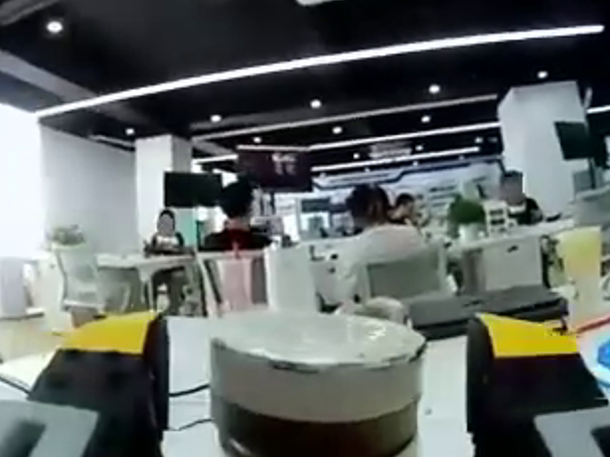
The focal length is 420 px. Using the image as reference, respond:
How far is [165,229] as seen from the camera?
13.705 feet

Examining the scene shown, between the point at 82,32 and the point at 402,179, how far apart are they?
3695 millimetres

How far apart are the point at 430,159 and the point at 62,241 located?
3.917 metres

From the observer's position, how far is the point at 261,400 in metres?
0.092

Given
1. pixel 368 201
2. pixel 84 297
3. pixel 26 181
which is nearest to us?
pixel 368 201

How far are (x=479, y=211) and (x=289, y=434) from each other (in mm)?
3114

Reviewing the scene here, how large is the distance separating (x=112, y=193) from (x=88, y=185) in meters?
0.405

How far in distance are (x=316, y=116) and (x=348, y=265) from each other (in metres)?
3.104

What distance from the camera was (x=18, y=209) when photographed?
164.05 inches

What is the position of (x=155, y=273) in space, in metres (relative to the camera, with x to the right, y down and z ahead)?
(-1.391, 0.468, 3.796)

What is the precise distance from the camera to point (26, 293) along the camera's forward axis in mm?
3603

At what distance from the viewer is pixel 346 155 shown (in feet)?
15.503

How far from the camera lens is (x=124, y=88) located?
4434 millimetres

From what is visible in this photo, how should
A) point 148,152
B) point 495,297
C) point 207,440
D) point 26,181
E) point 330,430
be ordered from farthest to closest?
point 148,152 → point 26,181 → point 495,297 → point 207,440 → point 330,430

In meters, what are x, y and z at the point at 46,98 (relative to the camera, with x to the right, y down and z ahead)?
(-3.264, -1.447, 4.355)

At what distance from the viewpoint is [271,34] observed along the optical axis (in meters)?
3.589

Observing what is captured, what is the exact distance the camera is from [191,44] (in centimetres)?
369.5

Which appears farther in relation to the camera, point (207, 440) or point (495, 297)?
point (495, 297)

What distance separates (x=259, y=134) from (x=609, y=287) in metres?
4.610

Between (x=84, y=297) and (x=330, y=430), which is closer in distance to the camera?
(x=330, y=430)

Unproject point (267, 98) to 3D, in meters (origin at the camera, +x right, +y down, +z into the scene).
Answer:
(-0.472, -1.601, 5.001)

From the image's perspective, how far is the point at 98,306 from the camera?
2.950 meters
